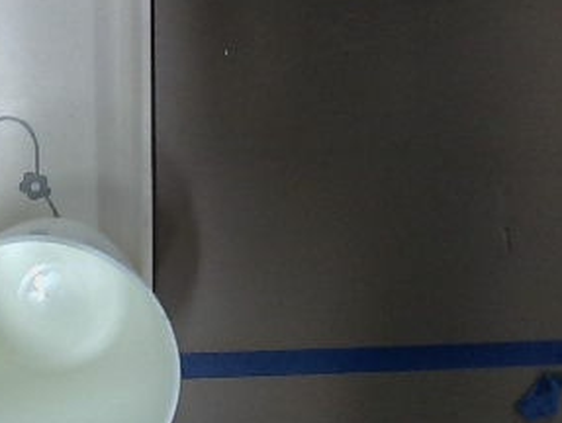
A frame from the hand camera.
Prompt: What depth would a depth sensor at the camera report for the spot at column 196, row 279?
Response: about 32.7 centimetres

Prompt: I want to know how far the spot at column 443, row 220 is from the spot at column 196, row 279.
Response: about 9.2 centimetres

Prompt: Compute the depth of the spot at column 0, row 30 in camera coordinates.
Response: about 29.7 centimetres

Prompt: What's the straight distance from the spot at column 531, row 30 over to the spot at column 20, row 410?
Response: about 21.9 centimetres

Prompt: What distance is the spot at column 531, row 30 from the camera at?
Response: about 33.4 centimetres

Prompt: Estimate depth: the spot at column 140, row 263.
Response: about 31.8 centimetres

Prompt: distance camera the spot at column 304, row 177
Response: about 32.8 centimetres

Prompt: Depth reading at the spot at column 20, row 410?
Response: about 28.8 centimetres

